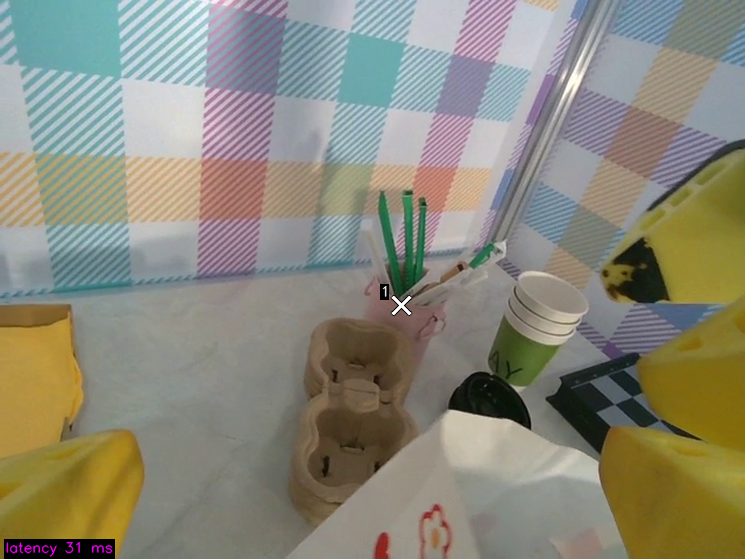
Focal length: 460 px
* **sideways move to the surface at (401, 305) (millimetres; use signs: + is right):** +41
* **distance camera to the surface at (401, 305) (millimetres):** 513
